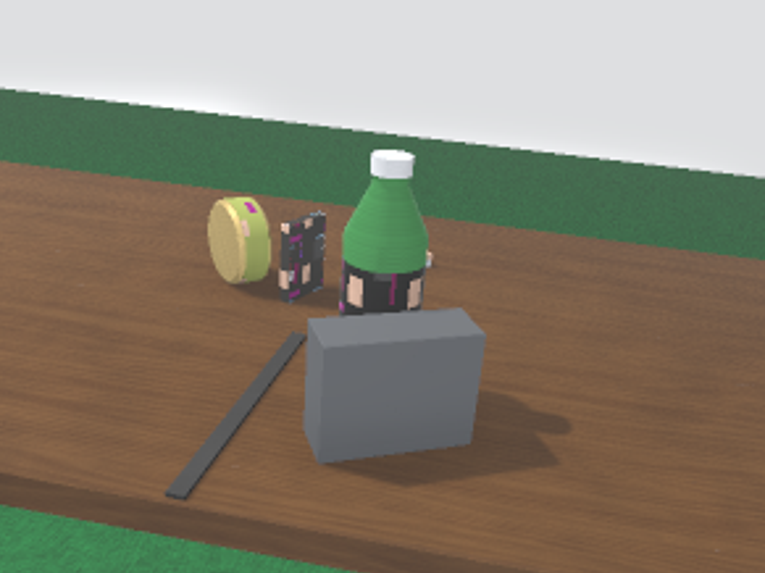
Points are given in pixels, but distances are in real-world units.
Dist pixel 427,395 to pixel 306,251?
About 11.0 in
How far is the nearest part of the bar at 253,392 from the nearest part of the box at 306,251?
About 2.6 in
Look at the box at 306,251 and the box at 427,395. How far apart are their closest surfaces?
About 8.7 in
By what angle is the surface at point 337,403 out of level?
About 90 deg
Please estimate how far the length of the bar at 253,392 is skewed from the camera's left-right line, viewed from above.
About 77 deg
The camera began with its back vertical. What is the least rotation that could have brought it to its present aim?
About 23 deg
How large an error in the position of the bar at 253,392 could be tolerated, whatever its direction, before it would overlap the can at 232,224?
About 3.9 in
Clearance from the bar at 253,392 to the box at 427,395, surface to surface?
About 1.8 in
